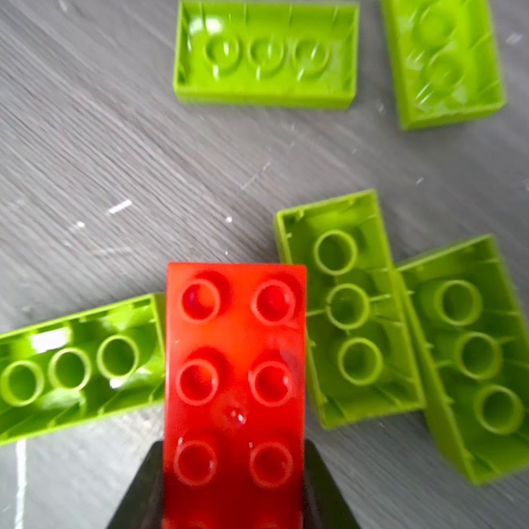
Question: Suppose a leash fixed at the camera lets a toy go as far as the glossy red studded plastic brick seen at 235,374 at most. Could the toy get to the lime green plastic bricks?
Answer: No

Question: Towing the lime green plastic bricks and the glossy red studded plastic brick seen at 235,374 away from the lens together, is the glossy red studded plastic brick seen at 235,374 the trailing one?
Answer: Yes

